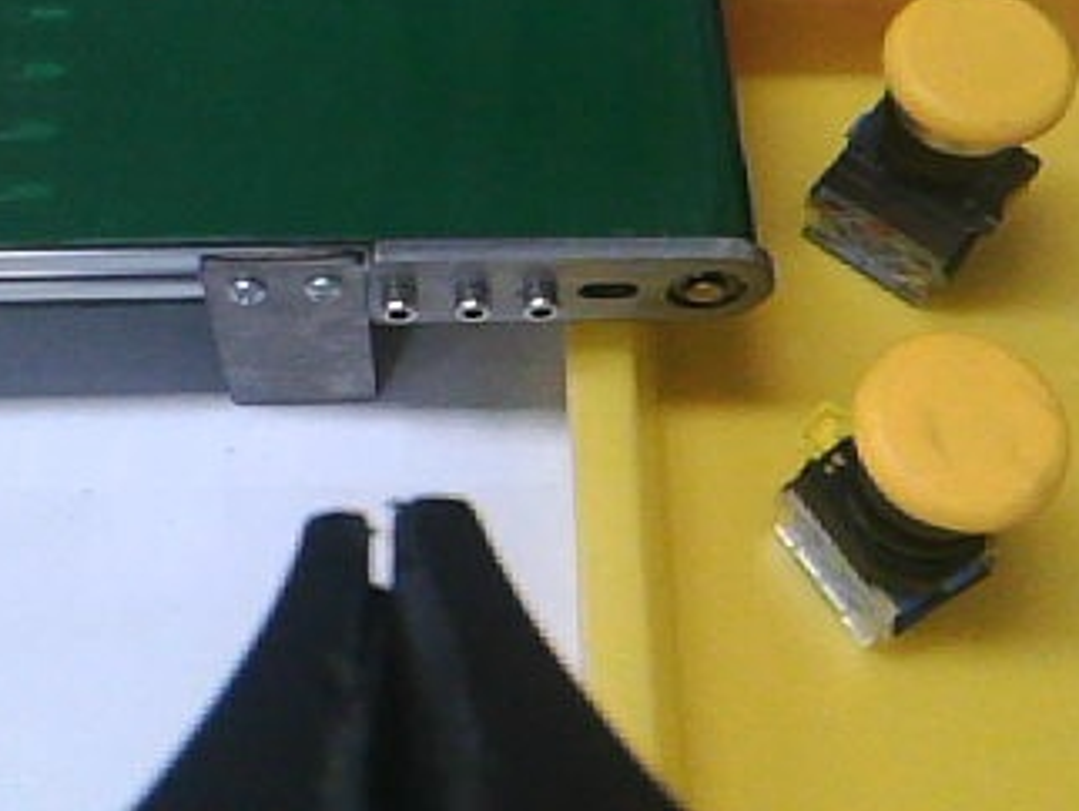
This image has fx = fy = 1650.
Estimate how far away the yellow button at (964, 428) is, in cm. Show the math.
Actual span ~ 3.7 cm
Edge pixels: (891, 502), (1026, 367)
Span in the image = sqrt((1026 - 891)**2 + (502 - 367)**2) = 191 px
Distance = focal length * actual span / span in the image = 1650 * 3.7 / 191 = 32.0 cm
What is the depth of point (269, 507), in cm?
37.3
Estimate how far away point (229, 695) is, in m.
0.09
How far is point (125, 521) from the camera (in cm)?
37.2
